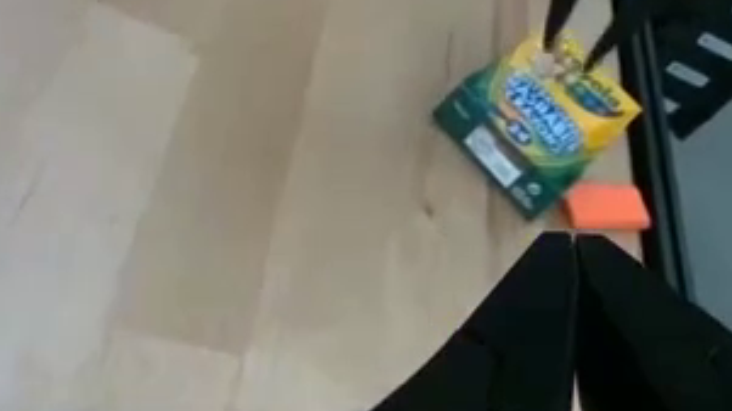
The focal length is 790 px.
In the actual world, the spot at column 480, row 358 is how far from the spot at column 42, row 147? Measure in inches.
Estimated: 10.2 in.
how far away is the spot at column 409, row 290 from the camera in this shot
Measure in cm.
Depth: 32.8 cm.
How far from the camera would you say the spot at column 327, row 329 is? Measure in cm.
Its depth is about 30.4 cm.
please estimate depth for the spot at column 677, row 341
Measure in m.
Depth: 0.070 m.
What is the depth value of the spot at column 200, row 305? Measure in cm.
I'd estimate 28.9 cm.
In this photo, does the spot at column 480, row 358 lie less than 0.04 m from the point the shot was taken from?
no
